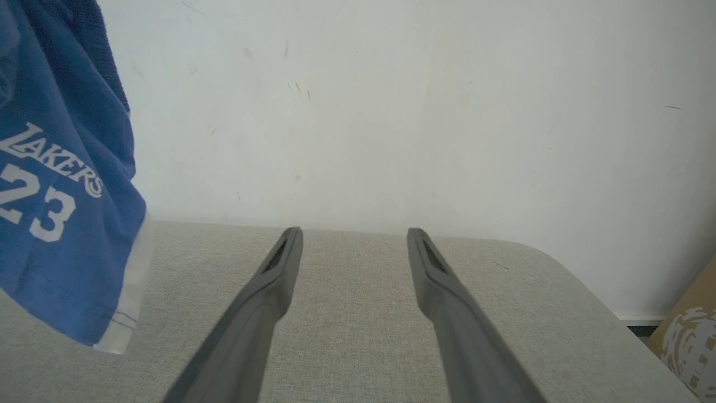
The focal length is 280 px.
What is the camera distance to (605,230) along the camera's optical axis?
554mm

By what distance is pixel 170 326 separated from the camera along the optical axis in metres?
0.241

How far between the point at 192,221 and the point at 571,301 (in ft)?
2.159

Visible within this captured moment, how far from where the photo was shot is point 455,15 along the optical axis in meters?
0.407

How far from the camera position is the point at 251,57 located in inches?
17.37

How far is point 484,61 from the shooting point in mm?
431

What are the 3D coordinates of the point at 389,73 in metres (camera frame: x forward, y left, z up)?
(0.444, -0.056, 0.205)

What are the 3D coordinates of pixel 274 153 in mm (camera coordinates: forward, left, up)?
(510, 147, 87)

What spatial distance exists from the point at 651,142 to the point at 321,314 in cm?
64.2

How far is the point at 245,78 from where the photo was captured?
0.455 meters

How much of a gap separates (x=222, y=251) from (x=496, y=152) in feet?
1.544

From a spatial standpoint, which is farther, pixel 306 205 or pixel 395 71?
pixel 306 205

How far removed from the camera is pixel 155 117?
48.9cm

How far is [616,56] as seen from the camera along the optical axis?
1.373ft

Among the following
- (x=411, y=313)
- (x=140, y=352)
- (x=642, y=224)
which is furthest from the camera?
(x=642, y=224)

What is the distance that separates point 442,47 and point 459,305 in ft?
1.495

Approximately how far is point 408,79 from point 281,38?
210mm

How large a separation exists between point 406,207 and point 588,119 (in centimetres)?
34.8

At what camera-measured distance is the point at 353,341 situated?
241 millimetres

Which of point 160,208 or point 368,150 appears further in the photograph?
point 160,208

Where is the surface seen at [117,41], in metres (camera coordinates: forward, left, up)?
(0.436, 0.389, 0.262)

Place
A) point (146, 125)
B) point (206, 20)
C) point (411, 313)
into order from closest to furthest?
point (411, 313) < point (206, 20) < point (146, 125)

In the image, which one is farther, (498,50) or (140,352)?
(498,50)
